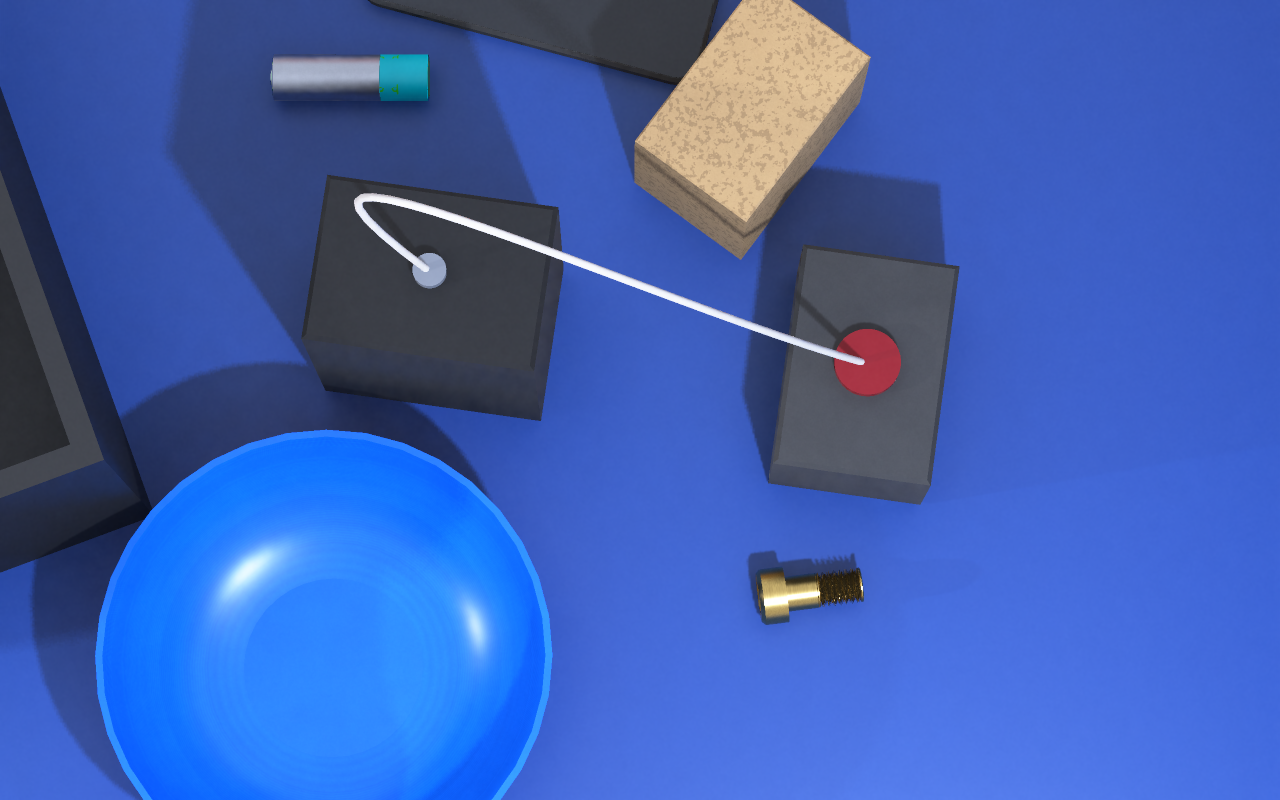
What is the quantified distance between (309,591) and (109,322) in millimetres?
152

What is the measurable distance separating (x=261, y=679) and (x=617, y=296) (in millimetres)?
233

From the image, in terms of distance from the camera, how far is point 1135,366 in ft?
5.745

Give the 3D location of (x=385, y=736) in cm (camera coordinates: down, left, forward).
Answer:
(14.8, 11.2, 172.0)

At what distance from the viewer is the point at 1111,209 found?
1763mm

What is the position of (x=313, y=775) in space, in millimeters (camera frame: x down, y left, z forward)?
(165, 143, 1715)

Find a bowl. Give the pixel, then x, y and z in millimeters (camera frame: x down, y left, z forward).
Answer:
(324, 631), at (102, 139, 1727)

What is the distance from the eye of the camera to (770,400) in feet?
5.736

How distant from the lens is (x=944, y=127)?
1769 mm

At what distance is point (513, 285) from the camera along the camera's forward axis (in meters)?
1.618

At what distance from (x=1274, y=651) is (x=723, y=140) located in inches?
13.18

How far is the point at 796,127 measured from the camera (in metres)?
1.682

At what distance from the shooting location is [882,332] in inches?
66.22

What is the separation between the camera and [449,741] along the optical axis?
1.713 meters

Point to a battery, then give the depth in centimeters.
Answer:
(350, 77), 175.0 centimeters

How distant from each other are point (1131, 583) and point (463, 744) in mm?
304
